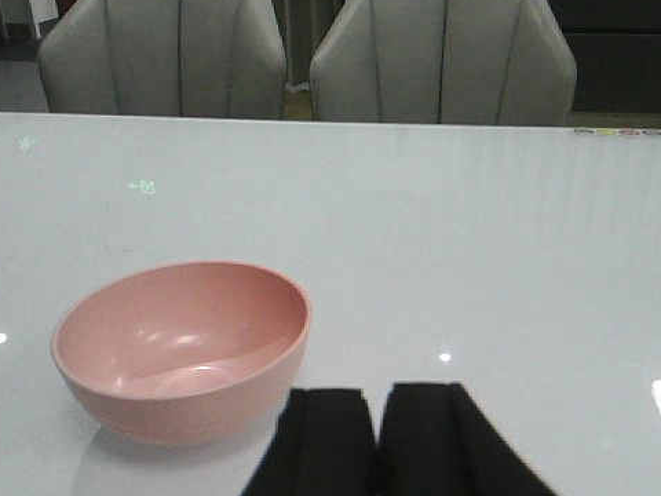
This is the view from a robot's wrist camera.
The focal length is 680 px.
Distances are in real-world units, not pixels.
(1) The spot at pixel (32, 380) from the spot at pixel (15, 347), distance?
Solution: The distance is about 4.3 cm.
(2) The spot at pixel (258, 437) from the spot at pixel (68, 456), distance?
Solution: The distance is about 9.8 cm.
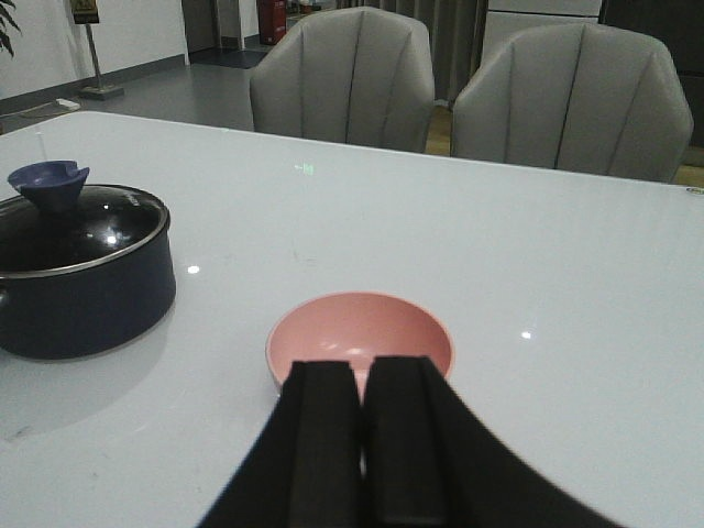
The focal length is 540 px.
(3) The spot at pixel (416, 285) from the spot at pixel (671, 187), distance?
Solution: The distance is about 49.0 cm.
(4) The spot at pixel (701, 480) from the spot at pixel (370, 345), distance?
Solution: The distance is about 24.3 cm.
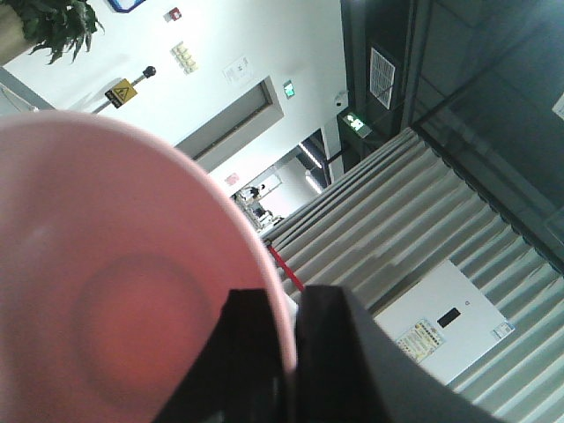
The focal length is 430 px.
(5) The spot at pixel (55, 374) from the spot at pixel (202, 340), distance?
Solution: The distance is about 5.2 cm.
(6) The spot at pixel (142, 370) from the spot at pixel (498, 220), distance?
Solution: The distance is about 362.7 cm.
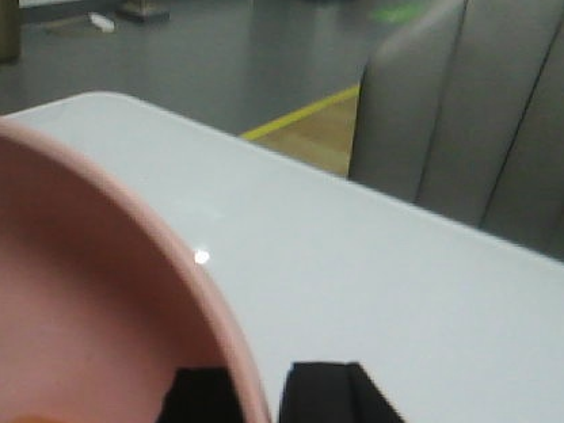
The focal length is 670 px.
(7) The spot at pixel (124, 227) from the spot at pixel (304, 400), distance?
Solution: The distance is about 4.4 cm.
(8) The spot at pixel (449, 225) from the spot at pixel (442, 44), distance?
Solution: The distance is about 48.3 cm.
